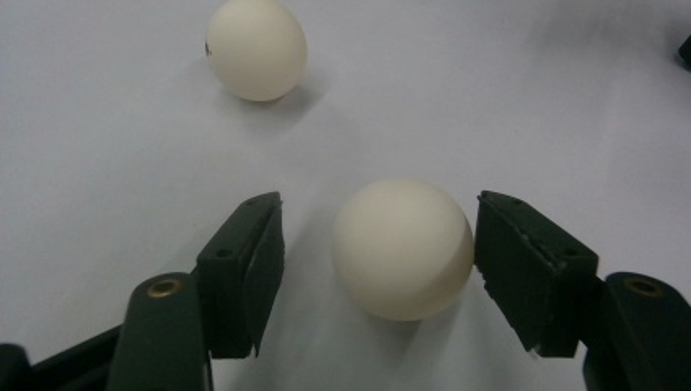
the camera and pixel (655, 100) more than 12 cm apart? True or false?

True

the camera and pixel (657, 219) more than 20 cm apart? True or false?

False

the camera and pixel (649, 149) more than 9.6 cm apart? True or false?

True

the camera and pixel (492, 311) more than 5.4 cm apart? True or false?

True

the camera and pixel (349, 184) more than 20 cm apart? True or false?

False

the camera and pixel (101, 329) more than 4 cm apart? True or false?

True

